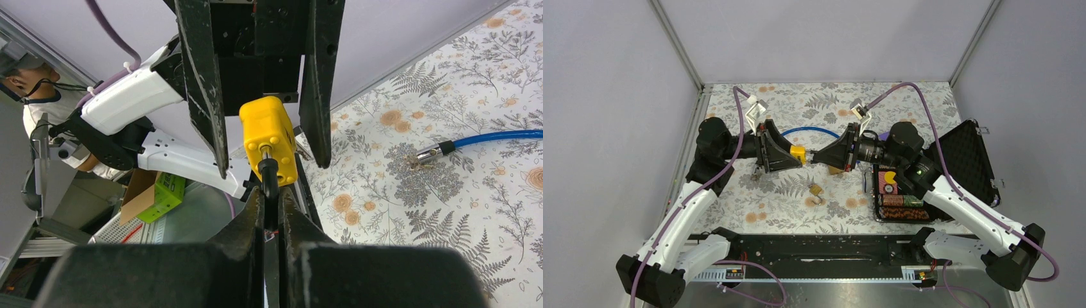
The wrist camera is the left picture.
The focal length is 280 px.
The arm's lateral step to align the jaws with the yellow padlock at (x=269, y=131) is 2 mm left.
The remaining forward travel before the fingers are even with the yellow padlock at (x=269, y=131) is 27 mm.
